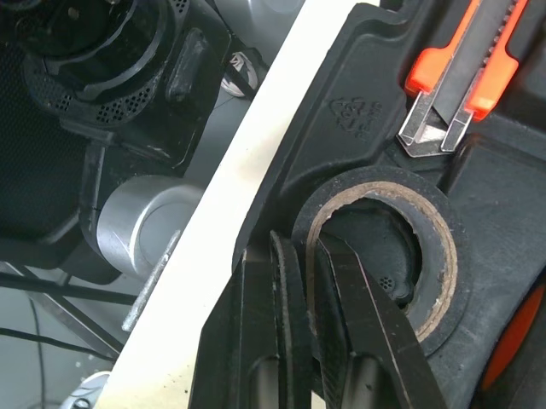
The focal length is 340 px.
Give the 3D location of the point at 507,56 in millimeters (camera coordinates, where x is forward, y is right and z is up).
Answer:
(102, 72, 46)

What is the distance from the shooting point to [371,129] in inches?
4.20

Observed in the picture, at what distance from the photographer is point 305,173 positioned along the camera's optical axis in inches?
4.21

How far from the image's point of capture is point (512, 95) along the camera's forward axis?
0.106 metres

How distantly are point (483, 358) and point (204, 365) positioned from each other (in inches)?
2.98

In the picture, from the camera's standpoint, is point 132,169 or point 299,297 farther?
point 132,169

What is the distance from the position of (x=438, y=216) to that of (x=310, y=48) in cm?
8.9

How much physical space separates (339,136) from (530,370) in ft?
0.259

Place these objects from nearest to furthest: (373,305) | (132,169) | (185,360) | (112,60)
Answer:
(373,305) < (185,360) < (112,60) < (132,169)

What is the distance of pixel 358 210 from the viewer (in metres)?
0.096

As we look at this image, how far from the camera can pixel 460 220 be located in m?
0.088

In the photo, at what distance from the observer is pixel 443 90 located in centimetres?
10.6

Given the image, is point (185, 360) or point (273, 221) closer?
point (273, 221)

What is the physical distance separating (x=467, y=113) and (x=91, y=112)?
0.734ft

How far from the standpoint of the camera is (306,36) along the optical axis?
5.59 inches

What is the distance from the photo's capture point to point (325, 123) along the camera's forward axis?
108mm

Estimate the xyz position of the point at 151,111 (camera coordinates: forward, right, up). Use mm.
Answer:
(230, -84, 64)
